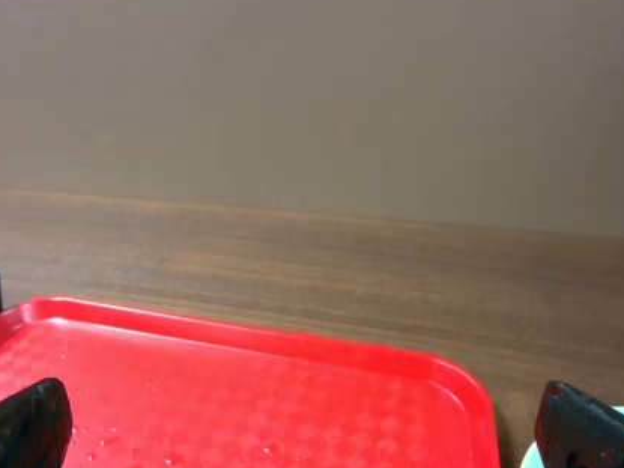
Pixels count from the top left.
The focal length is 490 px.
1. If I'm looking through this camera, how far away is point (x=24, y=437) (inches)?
3.1 inches
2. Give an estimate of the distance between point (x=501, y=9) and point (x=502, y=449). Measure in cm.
42.4 centimeters
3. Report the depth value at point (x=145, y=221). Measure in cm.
63.2 centimeters
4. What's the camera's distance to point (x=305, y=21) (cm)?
55.3 centimeters
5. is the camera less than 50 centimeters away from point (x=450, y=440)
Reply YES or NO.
YES
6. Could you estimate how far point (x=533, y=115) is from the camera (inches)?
21.4 inches
